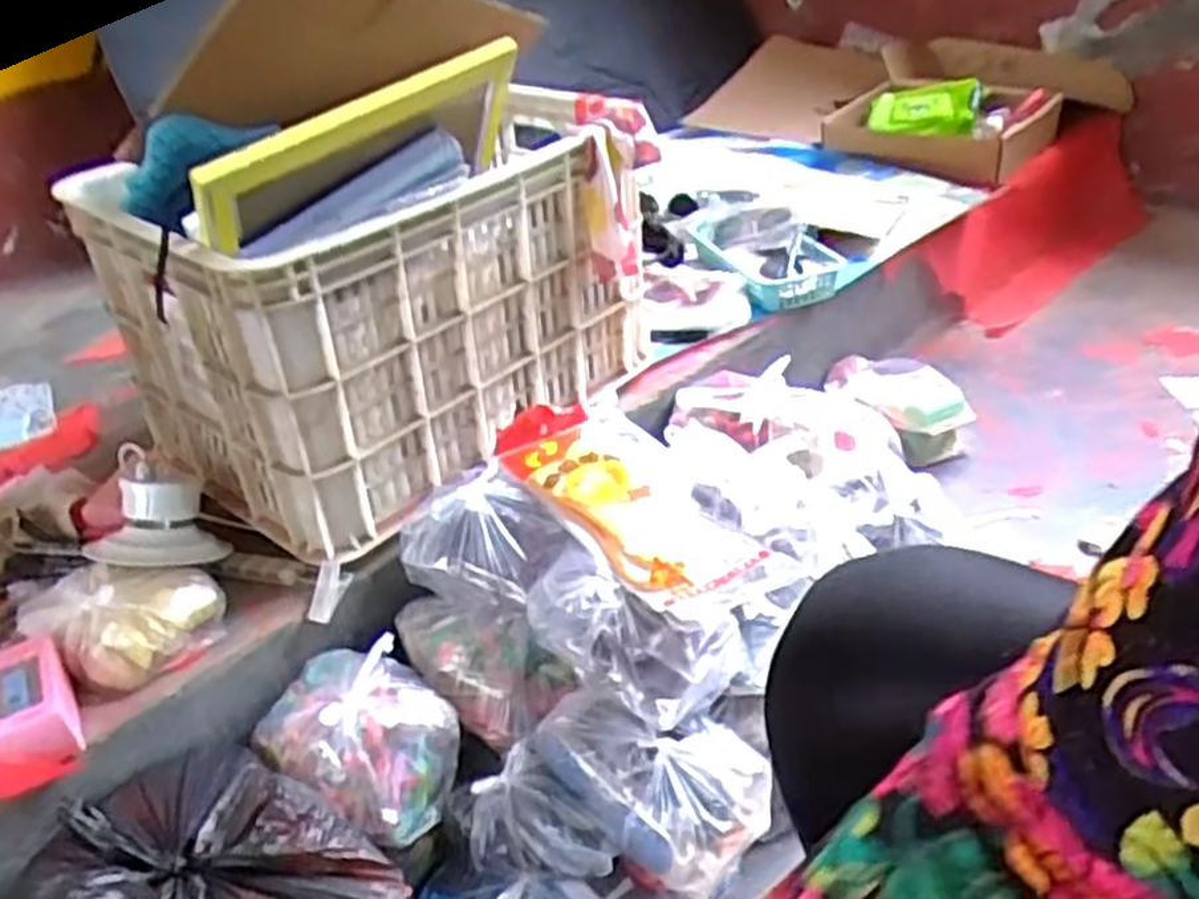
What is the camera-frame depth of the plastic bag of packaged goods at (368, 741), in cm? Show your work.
Edge pixels: (282, 694), (440, 821)
Real span parallel to the image plane: about 17.1 cm
Span in the image = sqrt((440 - 282)^2 + (821 - 694)^2) = 203 px
Focal length: about 960 px
Distance = focal length * real span / span in the image = 960 * 17.1 / 203 = 80.9 cm
